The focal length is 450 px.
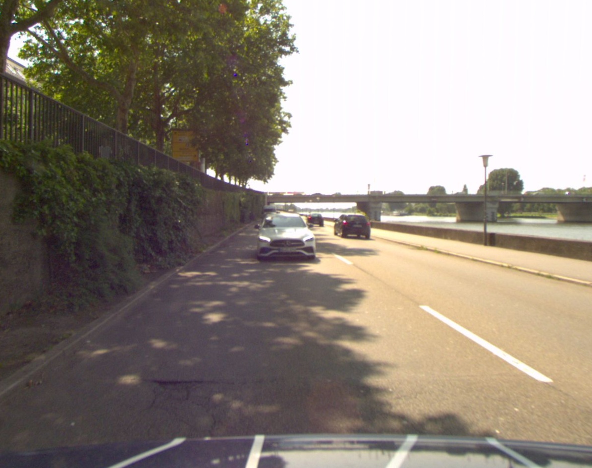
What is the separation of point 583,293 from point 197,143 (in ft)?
83.8

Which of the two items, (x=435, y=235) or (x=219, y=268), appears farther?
(x=435, y=235)

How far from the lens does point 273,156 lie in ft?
220

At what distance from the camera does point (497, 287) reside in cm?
1099

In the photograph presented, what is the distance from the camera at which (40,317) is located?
5.96 metres

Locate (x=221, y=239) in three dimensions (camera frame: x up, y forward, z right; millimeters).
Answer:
(-284, 23700, -4067)

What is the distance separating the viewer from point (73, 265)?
773cm

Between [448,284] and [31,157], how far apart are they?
357 inches

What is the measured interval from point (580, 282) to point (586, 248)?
4.59m

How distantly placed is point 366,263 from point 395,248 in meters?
9.34

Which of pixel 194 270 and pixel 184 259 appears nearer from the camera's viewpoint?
pixel 194 270

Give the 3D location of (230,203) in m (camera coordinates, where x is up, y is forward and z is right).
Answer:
(2.77, 39.10, -5.88)

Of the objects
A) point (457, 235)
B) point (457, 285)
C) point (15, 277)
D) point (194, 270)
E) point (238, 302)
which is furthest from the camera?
point (457, 235)

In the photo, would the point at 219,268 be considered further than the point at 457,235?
No

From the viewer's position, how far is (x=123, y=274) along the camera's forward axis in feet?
26.7

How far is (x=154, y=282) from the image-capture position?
9800mm

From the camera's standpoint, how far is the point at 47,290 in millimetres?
6885

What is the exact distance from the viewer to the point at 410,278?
1190cm

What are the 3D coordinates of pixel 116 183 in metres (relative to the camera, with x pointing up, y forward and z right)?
(1.16, 9.93, -4.13)

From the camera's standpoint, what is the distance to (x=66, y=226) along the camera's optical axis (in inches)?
270

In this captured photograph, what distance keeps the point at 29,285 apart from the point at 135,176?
505 centimetres

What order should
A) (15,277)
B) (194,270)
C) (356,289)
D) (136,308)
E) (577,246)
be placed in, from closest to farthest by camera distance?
1. (15,277)
2. (136,308)
3. (356,289)
4. (194,270)
5. (577,246)

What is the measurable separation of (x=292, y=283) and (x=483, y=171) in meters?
13.1
